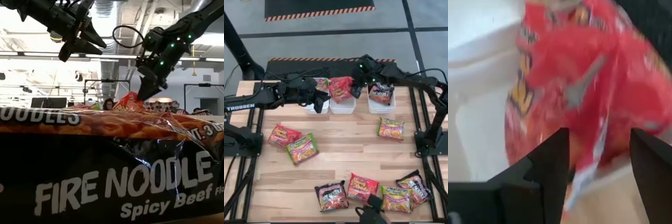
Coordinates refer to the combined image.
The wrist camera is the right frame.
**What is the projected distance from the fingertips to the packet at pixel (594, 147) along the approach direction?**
2.3 centimetres ahead.

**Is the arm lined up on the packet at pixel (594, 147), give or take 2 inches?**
Yes.

